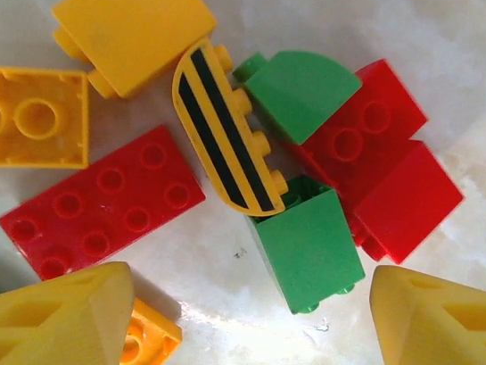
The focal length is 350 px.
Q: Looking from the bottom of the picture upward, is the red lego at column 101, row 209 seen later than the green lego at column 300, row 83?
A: No
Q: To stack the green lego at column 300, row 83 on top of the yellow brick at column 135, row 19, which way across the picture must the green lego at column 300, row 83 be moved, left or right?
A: Left
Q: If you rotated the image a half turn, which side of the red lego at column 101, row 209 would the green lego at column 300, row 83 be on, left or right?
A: Left
